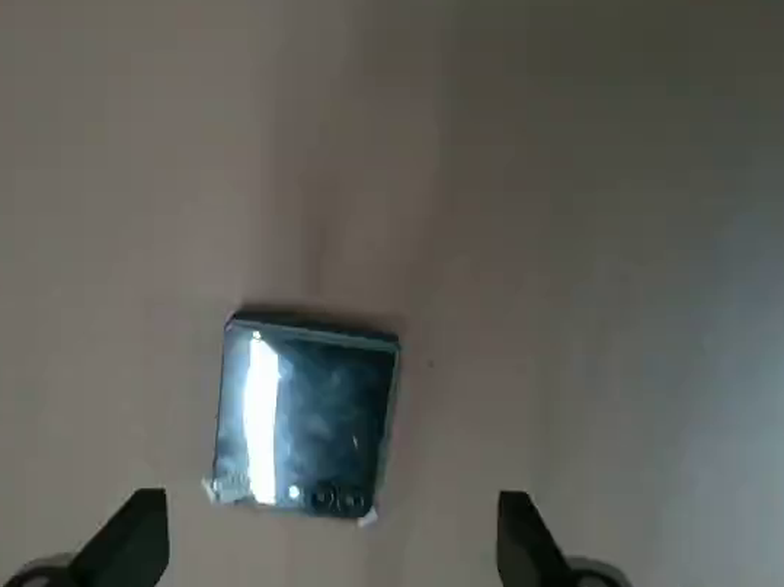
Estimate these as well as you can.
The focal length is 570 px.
**hand lined up w/ the black block @ <306, 416> to within 7.9 mm? (Y/N)**
N

**would 60 mm of forward travel leave the gripper short of the black block @ <306, 416>
(Y/N)**
Y

